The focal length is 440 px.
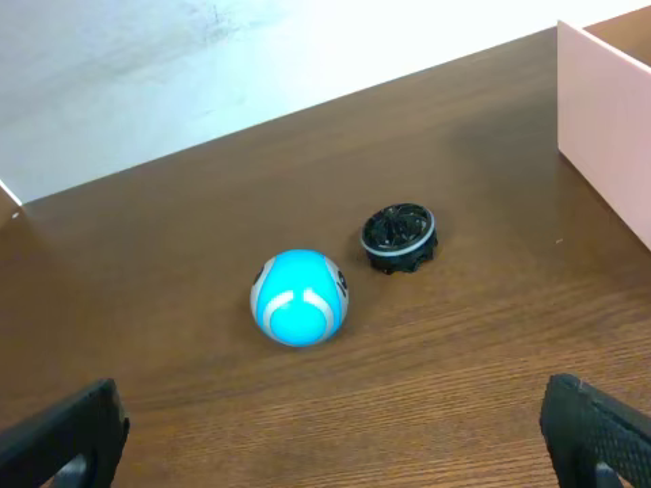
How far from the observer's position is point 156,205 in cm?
52.3

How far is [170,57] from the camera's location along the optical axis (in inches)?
21.63

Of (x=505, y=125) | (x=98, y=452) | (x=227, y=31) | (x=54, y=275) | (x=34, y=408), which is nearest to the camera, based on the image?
(x=98, y=452)

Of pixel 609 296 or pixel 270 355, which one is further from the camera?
pixel 270 355

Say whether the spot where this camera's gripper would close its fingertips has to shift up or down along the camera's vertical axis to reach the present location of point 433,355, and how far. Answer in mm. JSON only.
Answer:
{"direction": "down", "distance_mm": 30}

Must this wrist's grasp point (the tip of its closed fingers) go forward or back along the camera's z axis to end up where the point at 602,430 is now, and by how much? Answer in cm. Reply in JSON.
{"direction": "back", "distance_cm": 2.2}

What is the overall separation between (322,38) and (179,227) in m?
0.283

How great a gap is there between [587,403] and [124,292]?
40.3 centimetres

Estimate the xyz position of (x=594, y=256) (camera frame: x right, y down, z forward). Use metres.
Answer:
(0.162, 0.008, 0.259)

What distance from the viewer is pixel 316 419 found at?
244 mm

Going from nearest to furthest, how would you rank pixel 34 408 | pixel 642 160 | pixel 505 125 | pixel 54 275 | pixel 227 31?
pixel 642 160
pixel 34 408
pixel 505 125
pixel 54 275
pixel 227 31

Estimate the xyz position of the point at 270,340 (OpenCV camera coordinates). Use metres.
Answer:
(-0.037, 0.066, 0.300)

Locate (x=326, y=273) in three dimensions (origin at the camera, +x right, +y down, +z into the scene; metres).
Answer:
(0.001, 0.017, 0.260)

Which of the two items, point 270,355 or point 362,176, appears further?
point 362,176

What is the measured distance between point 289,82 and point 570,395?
0.546 meters

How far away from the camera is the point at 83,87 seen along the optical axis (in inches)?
22.58

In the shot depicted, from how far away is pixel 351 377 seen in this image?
25.6 centimetres

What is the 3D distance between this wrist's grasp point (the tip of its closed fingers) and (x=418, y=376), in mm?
160

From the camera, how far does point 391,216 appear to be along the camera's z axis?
1.041 ft

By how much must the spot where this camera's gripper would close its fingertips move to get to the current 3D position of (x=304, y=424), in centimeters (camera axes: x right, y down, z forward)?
(-1.3, 6.7, 14.9)

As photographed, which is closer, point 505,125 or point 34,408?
point 34,408

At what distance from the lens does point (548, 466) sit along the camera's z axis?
7.39 inches

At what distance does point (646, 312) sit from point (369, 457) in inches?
6.36

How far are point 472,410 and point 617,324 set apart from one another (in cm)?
8.9

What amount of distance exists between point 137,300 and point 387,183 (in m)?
0.243

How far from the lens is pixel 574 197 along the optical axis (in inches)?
11.86

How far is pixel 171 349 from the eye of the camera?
1.076 ft
